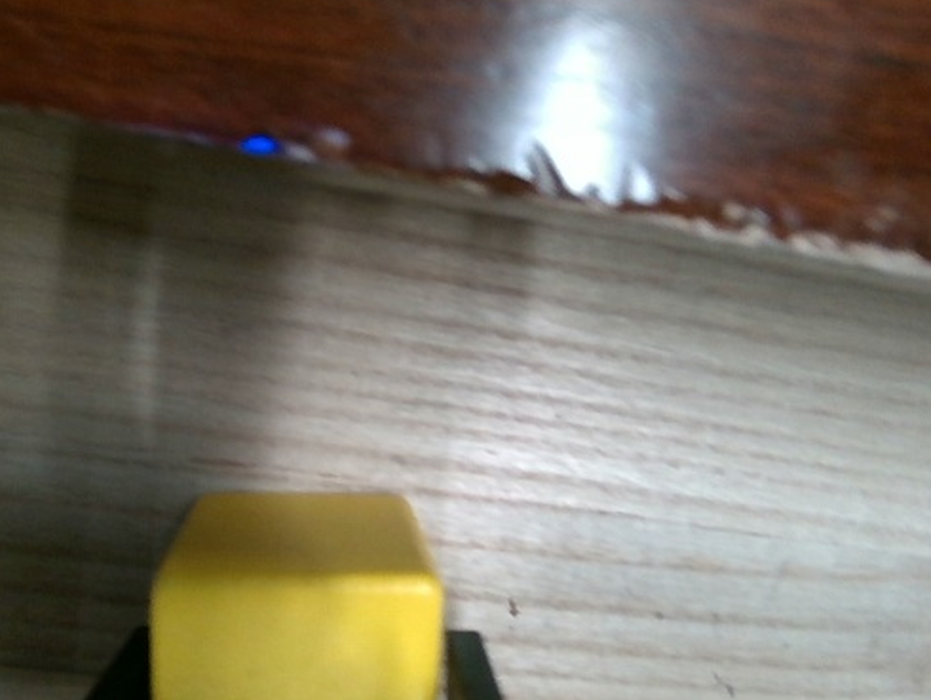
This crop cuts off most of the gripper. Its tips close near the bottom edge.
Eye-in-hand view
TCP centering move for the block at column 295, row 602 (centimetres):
left by 0 / up by 3
